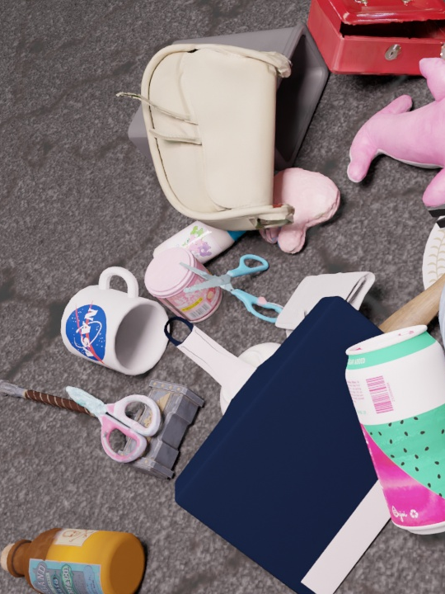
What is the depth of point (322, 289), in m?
0.806
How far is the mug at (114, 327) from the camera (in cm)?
90.7
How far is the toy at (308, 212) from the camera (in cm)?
92.4
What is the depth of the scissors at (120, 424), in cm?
85.1
